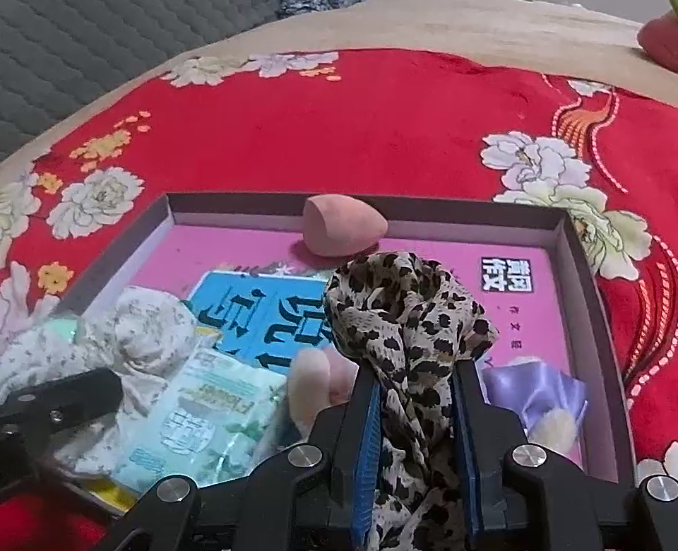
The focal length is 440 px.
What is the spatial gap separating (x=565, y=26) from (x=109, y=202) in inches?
44.40

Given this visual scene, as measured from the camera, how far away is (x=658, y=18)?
652 mm

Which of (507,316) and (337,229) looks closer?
(507,316)

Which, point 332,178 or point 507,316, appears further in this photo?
point 332,178

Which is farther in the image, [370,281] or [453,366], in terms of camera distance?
[370,281]

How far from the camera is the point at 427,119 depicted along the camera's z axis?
0.418m

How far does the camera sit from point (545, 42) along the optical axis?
735mm

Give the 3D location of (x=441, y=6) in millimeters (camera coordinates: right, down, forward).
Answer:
(270, -788, 1077)

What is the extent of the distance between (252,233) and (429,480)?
0.817ft

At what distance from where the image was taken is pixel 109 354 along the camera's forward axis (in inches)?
6.74

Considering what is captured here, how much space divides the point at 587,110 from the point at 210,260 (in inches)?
16.83

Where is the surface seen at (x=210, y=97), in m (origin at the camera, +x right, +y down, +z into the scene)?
(-0.176, -0.227, 0.522)

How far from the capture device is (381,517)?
84 millimetres

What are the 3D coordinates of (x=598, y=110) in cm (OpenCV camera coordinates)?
(29.7, -19.5, 41.7)

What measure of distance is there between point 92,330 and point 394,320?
137 mm

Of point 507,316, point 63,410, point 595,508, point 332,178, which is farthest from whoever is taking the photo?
point 332,178

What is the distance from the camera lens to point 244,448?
0.513 feet

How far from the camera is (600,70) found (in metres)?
0.598

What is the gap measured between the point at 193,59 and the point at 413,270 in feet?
2.275

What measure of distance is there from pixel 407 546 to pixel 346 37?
2.847ft

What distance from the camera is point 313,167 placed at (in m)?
0.376

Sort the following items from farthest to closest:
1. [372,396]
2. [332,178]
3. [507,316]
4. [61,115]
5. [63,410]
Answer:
[61,115]
[332,178]
[507,316]
[63,410]
[372,396]

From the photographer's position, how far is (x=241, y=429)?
160mm
